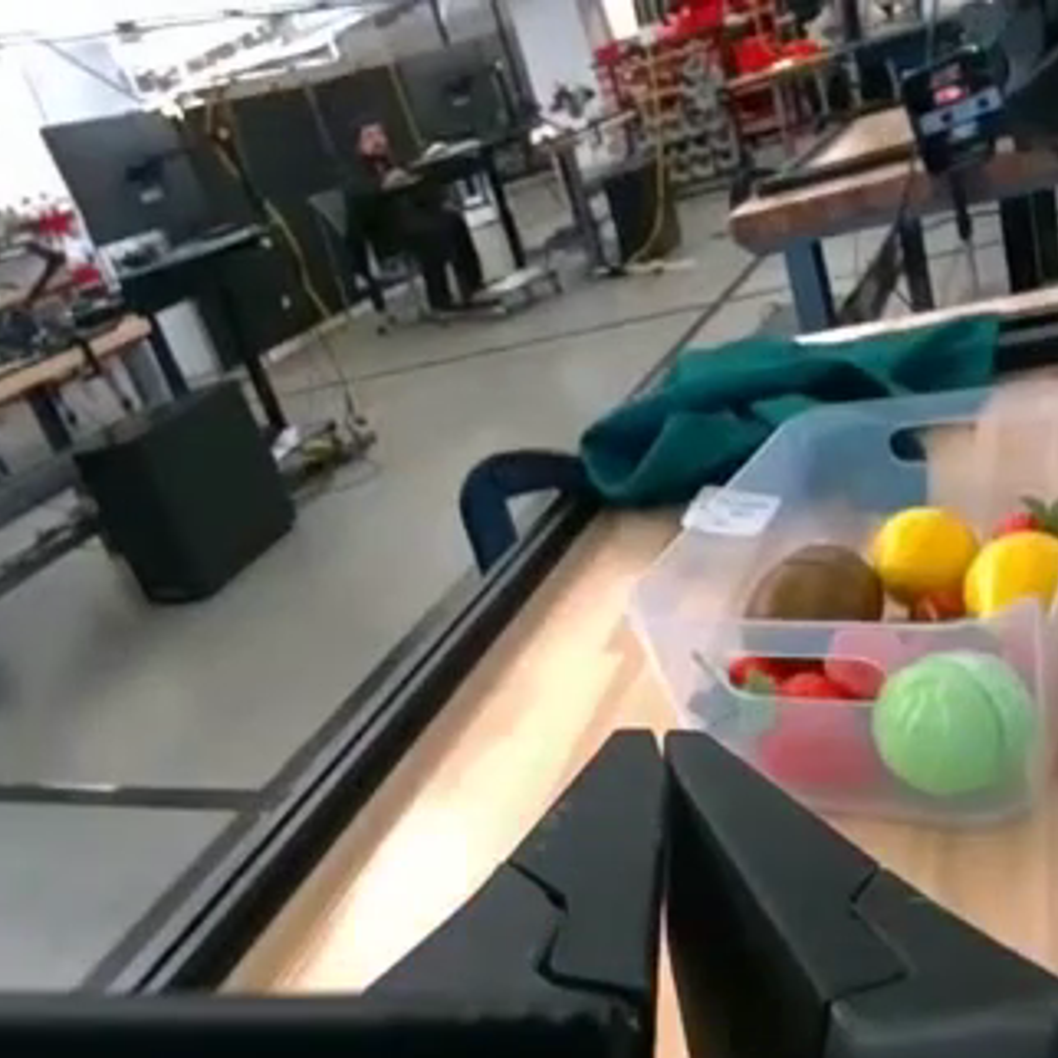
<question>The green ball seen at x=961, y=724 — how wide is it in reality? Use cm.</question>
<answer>4.8 cm</answer>
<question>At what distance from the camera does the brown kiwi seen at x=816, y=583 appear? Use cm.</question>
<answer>41.5 cm</answer>
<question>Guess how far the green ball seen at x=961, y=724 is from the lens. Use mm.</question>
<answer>310 mm</answer>
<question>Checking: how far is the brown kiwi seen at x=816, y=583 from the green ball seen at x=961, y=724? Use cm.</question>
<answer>11.5 cm</answer>
